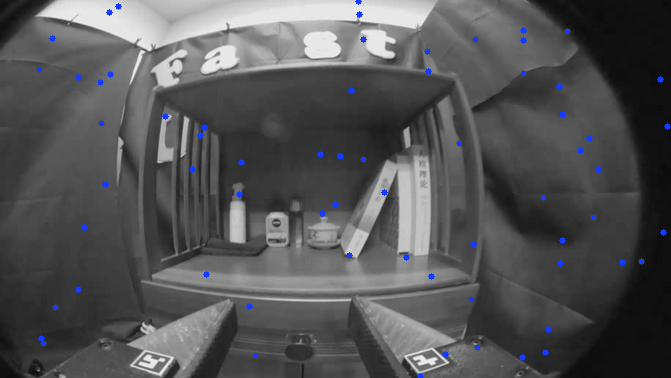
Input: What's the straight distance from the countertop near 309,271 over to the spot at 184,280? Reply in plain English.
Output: Around 8.6 inches.
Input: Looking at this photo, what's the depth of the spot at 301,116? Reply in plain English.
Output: About 21.8 inches from the camera.
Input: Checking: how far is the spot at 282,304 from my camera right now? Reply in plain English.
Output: It's roughly 10.8 inches from the lens.
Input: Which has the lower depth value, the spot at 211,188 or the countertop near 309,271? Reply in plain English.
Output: the countertop near 309,271
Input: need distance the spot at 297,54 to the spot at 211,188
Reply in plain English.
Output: Around 42.0 inches, point to point.
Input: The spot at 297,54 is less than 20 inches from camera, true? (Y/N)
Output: N
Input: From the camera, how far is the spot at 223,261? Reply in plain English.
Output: Roughly 16.5 inches from the viewpoint.
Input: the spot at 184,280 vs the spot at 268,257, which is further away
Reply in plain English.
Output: The spot at 268,257, it's more distant.
